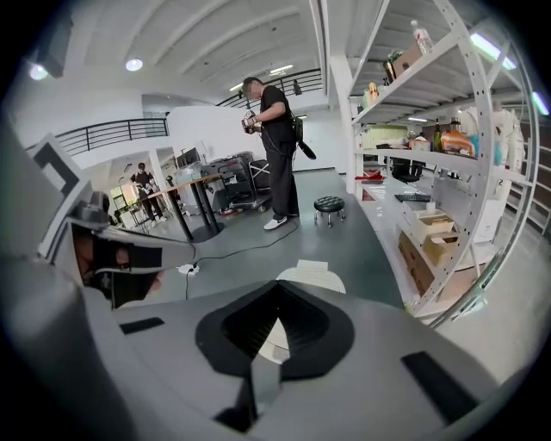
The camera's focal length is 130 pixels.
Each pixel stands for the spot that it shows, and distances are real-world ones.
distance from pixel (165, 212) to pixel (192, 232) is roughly 3.23m
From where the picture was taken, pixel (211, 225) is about 1.91m away.
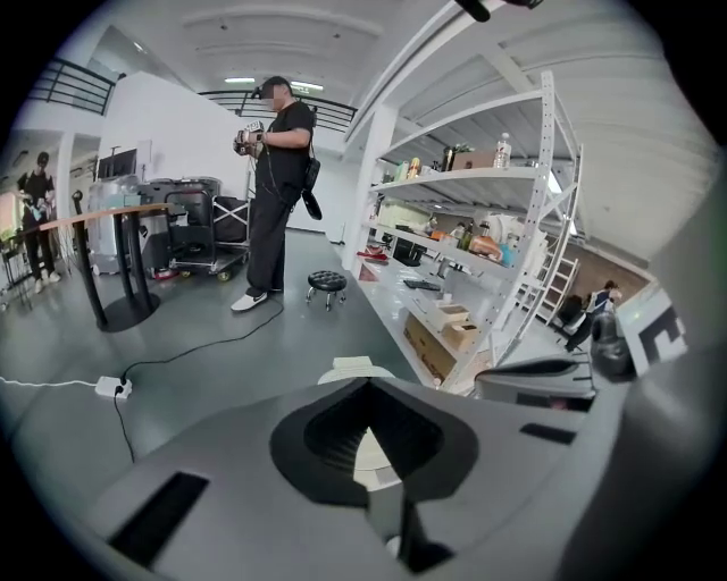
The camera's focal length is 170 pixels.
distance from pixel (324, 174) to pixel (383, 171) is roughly 3.36m
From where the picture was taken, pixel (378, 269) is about 1.68m away.
